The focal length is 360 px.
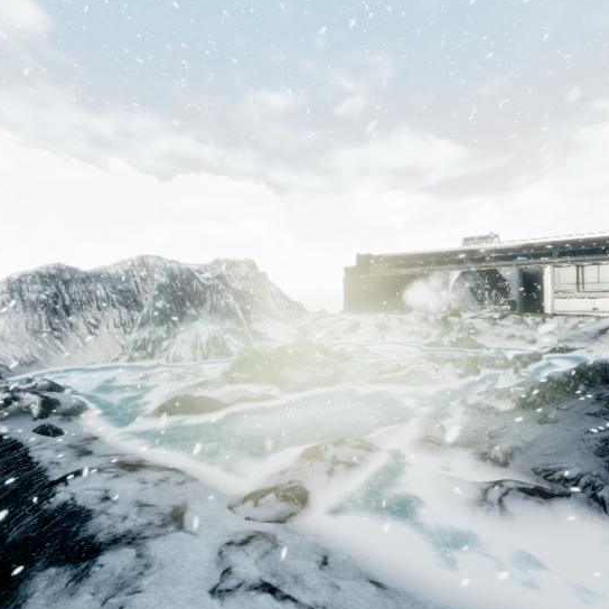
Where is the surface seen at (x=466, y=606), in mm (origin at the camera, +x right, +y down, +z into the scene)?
(1654, 3077, 3625)

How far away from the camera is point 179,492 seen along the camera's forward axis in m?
5.59

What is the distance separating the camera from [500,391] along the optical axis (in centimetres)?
933

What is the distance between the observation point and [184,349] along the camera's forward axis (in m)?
16.9

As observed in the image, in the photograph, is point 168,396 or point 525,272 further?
point 525,272

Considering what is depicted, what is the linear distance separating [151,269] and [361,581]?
83.2 ft

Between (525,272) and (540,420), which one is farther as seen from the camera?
(525,272)

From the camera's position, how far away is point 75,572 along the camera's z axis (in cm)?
399

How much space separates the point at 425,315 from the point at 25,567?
20.1 m

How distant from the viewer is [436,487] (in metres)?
5.80

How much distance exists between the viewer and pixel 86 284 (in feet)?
71.3

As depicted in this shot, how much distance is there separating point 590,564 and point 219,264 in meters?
26.7

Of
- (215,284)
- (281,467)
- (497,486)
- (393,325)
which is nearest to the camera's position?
(497,486)

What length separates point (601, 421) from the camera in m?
6.31

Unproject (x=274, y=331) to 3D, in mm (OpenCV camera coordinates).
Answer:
(-1841, 1750, 22776)

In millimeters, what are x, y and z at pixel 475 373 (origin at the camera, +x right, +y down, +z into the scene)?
(5784, 2333, 11939)

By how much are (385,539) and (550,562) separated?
1983 millimetres

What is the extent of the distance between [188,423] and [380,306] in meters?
20.0

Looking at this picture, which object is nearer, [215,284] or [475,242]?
[215,284]

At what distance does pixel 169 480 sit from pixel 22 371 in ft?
46.0

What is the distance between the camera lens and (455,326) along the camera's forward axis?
64.8ft

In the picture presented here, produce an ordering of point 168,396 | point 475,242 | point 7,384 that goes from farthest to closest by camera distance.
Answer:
point 475,242
point 7,384
point 168,396

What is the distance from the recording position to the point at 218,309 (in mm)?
22502
